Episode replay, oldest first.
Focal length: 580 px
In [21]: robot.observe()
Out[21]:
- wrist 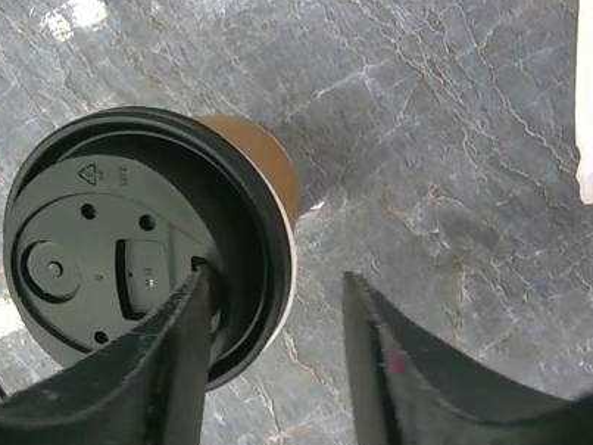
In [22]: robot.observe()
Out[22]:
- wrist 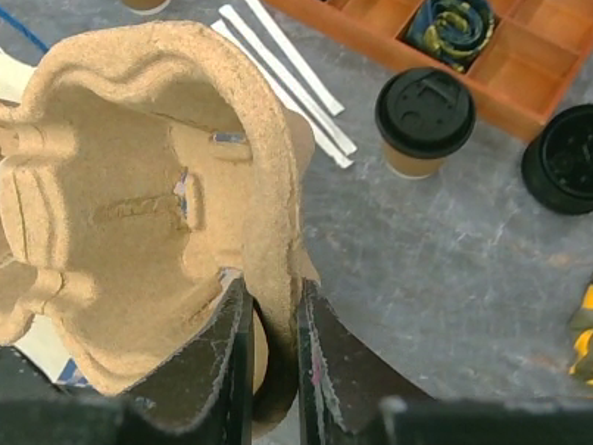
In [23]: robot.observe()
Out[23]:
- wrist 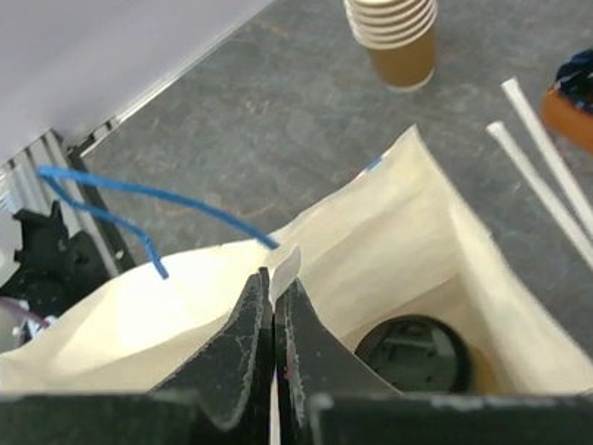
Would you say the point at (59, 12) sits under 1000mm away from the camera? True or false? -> True.
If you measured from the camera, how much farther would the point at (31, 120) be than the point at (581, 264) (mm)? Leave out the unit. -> 309
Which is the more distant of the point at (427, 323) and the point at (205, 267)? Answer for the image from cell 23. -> point at (427, 323)
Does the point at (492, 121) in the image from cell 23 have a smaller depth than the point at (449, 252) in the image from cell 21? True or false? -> False.
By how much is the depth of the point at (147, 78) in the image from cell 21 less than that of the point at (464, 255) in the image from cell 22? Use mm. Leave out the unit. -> 319
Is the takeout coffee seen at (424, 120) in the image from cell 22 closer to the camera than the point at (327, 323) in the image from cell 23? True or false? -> False.
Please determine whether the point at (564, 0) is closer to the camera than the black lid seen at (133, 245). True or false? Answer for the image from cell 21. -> False.
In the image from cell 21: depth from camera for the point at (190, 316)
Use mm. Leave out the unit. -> 120
